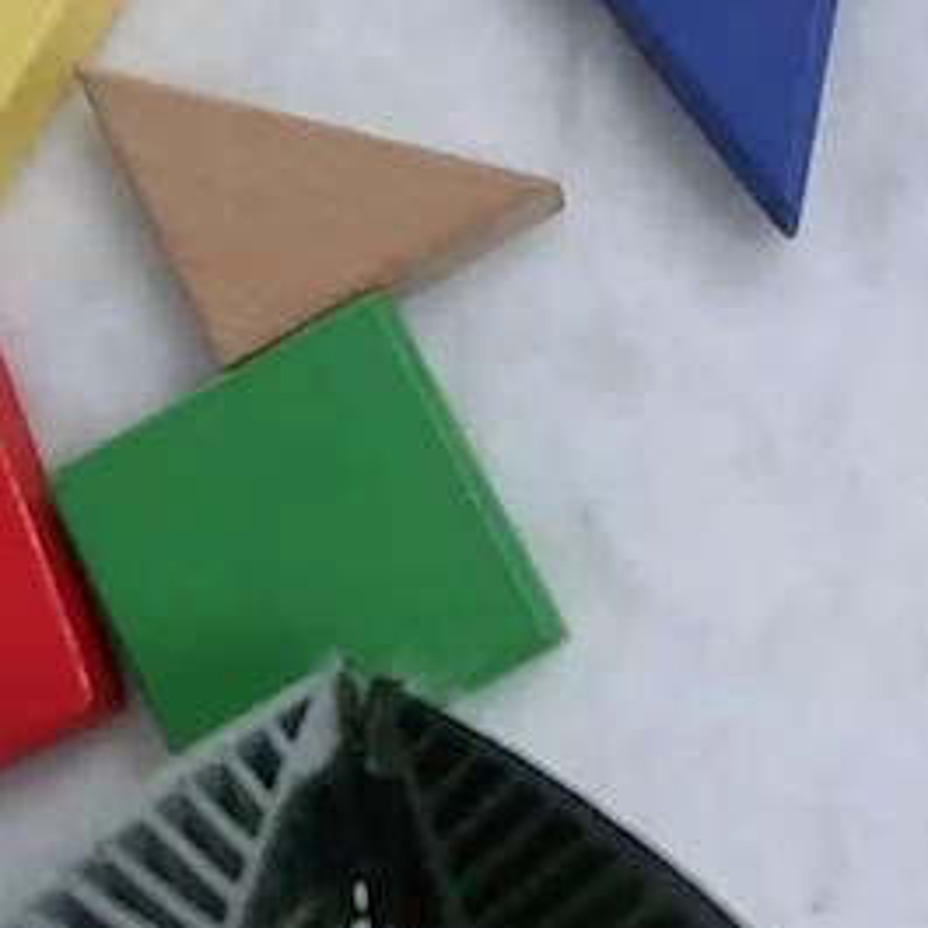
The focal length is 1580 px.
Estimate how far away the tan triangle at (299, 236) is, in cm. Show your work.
Actual size ≈ 1.9 cm
Endpoints: (275, 339), (326, 128)
Size in pixels = √((326 - 275)² + (339 - 128)²) = 217 px
Depth = focal length × actual size / size in pixels = 1580 × 1.9 / 217 = 13.8 cm
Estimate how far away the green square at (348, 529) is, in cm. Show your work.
Actual size ≈ 3.2 cm
Endpoints: (123, 648), (473, 463)
Size in pixels = √((473 - 123)² + (648 - 463)²) = 396 px
Depth = focal length × actual size / size in pixels = 1580 × 3.2 / 396 = 12.8 cm
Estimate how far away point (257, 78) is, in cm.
14.4
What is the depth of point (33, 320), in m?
0.14
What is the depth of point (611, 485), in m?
0.13
